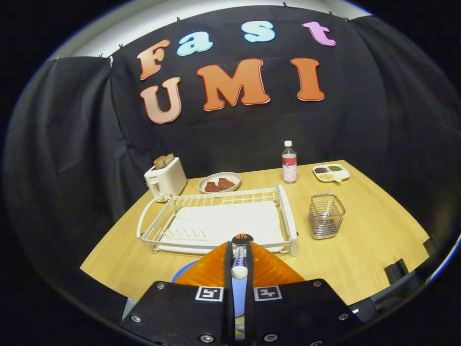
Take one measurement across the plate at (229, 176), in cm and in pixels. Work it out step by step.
Real span ≈ 19.5 cm
Edge pixels: (198, 186), (240, 179)
Span in pixels = sqrt((240 - 198)^2 + (186 - 179)^2) = 43 px
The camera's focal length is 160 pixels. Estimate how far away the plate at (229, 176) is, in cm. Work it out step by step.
Distance = focal length * real span / span in pixels = 160 * 19.5 / 43 = 72.6 cm
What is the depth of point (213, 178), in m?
0.784
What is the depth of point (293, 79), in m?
0.666
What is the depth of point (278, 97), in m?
0.724
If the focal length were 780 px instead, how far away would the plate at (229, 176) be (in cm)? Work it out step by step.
Distance = focal length * real span / span in pixels = 780 * 19.5 / 43 = 353.7 cm
